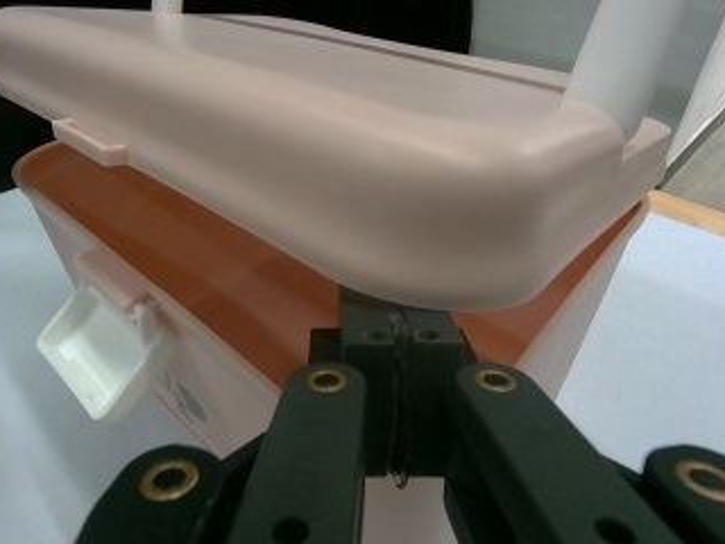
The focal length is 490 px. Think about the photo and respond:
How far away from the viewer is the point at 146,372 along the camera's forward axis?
0.14m

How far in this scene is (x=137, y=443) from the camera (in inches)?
9.45

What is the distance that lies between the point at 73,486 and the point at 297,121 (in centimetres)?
22.9

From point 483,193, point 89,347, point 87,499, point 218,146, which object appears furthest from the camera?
point 87,499

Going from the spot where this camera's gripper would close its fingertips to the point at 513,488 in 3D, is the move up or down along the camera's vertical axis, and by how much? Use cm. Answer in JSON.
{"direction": "down", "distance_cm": 1.7}

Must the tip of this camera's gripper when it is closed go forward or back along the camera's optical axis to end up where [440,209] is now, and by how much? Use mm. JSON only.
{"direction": "back", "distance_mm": 42}

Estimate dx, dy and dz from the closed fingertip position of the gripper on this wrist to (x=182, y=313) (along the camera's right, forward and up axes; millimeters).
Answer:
(-47, 5, -4)

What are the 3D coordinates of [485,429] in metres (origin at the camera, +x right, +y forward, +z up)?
(0.015, 0.062, -0.020)

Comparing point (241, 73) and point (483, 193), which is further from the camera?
point (241, 73)

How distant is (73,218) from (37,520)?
0.466 ft

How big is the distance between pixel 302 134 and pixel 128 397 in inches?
3.98

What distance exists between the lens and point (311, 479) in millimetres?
53

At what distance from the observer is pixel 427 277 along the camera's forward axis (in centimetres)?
7.6

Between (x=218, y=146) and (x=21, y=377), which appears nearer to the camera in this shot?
(x=218, y=146)

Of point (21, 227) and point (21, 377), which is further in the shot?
point (21, 227)

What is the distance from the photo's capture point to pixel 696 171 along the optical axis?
174.6cm

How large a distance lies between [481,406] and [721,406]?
26.2 centimetres

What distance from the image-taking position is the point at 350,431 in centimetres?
6.1

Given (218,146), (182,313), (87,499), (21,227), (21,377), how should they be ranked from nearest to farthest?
1. (218,146)
2. (182,313)
3. (87,499)
4. (21,377)
5. (21,227)

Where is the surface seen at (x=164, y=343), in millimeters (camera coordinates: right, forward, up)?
(-56, 136, -20)

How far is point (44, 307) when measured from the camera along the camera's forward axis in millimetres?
315

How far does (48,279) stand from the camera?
1.099 feet

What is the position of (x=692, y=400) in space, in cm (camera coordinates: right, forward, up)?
(17.1, 26.3, -6.7)

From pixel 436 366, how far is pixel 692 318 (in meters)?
0.30

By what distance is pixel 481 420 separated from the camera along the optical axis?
2.51 inches

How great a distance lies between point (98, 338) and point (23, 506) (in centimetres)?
12.7

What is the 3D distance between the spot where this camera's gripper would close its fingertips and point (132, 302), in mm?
70
